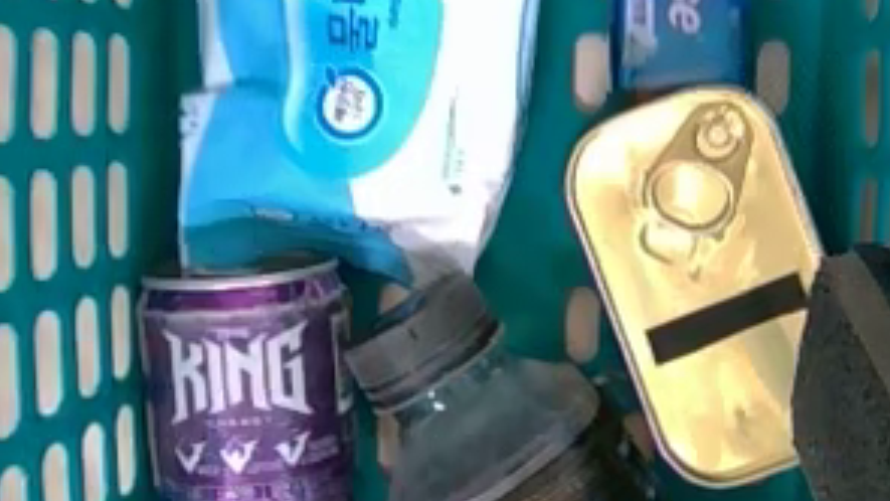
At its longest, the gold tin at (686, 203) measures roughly 0.10m.
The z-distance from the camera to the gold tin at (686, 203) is 0.30m.
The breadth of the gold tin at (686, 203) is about 0.06m.
